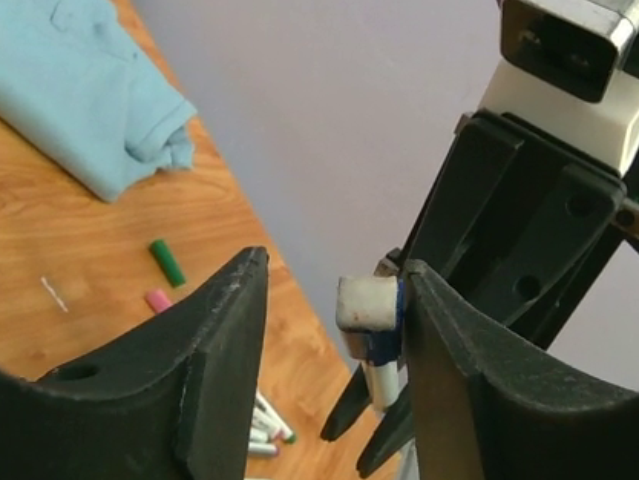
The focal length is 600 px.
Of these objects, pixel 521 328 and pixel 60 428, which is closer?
pixel 60 428

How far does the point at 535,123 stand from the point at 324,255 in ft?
1.90

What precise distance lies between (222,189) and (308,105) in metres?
0.17

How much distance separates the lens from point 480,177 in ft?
0.69

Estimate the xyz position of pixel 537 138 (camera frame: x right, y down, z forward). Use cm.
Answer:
(7.8, -3.6, 20.9)

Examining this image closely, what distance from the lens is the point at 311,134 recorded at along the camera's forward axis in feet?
2.54

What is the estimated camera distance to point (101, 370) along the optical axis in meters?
0.08

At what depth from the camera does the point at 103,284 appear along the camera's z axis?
1.392ft

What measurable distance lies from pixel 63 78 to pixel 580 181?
1.337 feet

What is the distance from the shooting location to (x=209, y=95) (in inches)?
31.89

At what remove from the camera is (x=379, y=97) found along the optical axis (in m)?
0.75

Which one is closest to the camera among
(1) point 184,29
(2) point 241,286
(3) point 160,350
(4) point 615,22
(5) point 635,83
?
(3) point 160,350

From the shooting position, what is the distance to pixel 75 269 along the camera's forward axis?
0.41 meters

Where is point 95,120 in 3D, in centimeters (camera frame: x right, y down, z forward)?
(-17.8, -9.6, 47.5)

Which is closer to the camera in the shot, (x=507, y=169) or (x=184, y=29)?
(x=507, y=169)

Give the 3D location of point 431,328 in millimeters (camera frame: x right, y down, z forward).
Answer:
(19, 15, 100)

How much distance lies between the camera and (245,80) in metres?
0.79

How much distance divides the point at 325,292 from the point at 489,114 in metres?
0.59

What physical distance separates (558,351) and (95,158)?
0.57m

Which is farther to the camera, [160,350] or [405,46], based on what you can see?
[405,46]

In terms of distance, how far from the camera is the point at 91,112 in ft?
1.55

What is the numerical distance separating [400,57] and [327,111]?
115 millimetres

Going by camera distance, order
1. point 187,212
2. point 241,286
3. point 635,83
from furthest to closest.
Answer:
point 187,212, point 635,83, point 241,286
